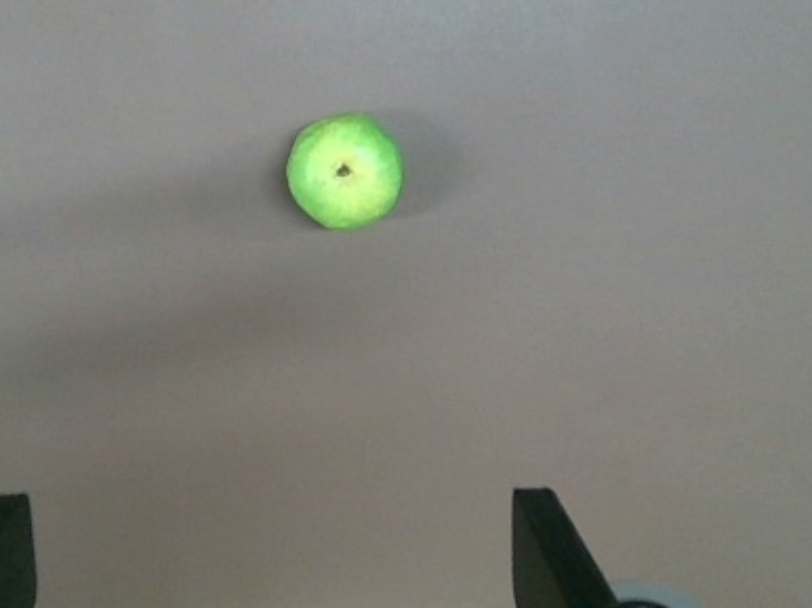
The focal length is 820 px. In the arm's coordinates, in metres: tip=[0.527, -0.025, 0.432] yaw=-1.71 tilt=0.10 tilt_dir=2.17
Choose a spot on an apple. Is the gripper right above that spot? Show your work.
Apple: pixel (343, 169)
Spot straight below the gripper: (345, 198)
Error right in the picture ~ -0.002 m
Error up in the picture ~ 0.019 m
Picture right, in the arm's axes = (cos(yaw), sin(yaw)) = (cos(-1.71), sin(-1.71)) = (-0.139, -0.990)
Picture up, in the arm's axes = (-sin(yaw), cos(yaw)) = (0.990, -0.139)
Move = error right * picture right + error up * picture up = -0.002 * (-0.139, -0.990) + 0.019 * (0.990, -0.139) = (0.019, -0.001) m
New position = tip + move = (0.527, -0.025) + (0.019, -0.001) = (0.546, -0.026) m
Length of the move = sqrt(0.019**2 + (-0.001)**2) = 0.019 m
Lined up (within 0.02 m)? 0.019 < 0.02, so yes
